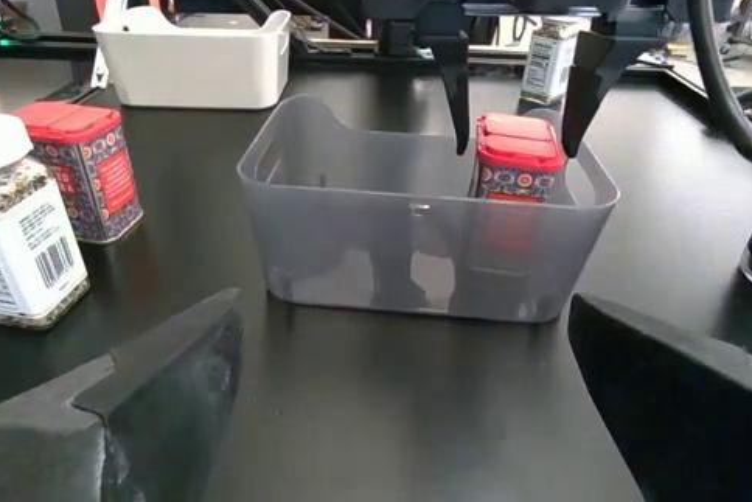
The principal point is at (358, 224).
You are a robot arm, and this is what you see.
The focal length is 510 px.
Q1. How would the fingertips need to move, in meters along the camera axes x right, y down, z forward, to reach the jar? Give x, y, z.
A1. [-0.194, -0.019, 0.143]

